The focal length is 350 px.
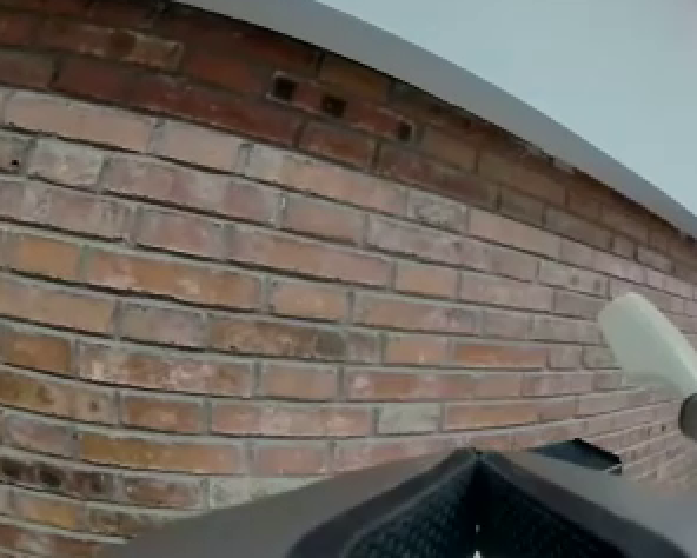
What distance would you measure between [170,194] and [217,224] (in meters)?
0.075

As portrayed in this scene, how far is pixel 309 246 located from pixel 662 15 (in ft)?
3.673

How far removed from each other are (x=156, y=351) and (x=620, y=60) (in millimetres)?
979

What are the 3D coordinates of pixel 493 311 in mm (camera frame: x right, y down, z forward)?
(262, 63, 615)

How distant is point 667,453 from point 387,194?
4.245ft

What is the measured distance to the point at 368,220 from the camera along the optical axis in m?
0.553

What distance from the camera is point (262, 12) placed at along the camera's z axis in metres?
0.422

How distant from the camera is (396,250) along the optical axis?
565 millimetres

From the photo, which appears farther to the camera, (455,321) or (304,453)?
(455,321)

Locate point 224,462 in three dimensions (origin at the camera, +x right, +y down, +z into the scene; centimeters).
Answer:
(-19.1, 26.0, 50.6)

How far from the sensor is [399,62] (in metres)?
0.461

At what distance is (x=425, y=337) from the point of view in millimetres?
580

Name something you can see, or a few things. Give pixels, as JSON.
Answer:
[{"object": "handset", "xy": [662, 354]}]

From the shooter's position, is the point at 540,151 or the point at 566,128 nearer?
the point at 566,128

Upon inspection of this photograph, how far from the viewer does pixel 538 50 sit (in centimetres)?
46.1

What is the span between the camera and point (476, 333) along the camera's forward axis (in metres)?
0.607

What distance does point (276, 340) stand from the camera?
1.717 ft
